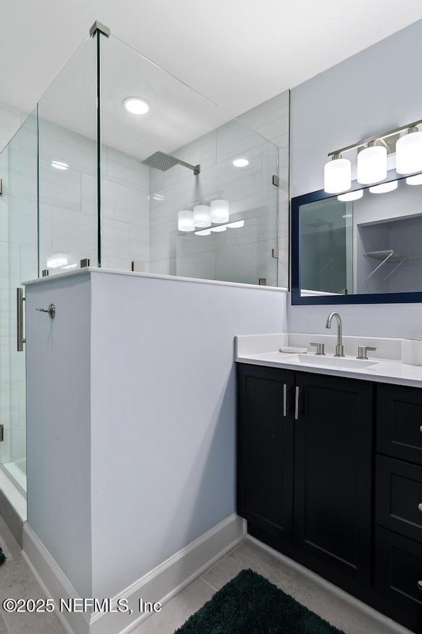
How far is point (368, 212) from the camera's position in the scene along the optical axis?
5.70 feet

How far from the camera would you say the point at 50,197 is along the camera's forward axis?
59.7 inches

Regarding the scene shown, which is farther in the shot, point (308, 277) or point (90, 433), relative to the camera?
point (308, 277)

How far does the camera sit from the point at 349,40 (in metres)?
1.73

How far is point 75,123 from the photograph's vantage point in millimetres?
1331

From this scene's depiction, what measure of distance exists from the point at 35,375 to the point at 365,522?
142 cm

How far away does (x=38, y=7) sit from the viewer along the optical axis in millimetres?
1561

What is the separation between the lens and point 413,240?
1.61 metres

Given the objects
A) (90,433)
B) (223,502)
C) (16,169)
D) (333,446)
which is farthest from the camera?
(16,169)

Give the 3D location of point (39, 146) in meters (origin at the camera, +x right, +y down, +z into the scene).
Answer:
(-0.81, -0.80, 1.61)

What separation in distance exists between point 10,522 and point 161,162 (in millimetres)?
1884

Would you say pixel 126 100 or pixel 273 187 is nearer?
pixel 126 100

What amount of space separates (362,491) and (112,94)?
1.70 m

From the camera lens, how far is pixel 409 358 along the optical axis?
1465 mm

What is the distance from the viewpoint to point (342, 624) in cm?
121

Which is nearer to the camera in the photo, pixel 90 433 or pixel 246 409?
pixel 90 433

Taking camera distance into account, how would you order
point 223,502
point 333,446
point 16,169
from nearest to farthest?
point 333,446
point 223,502
point 16,169

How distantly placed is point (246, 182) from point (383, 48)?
0.91 m

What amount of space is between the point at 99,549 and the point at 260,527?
768 mm

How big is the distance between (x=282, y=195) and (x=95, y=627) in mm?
2160

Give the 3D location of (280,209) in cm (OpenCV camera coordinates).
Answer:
(43, -66, 210)

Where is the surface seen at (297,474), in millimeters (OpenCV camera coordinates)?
(359, 652, 1419)

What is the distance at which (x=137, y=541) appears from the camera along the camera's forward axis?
123cm
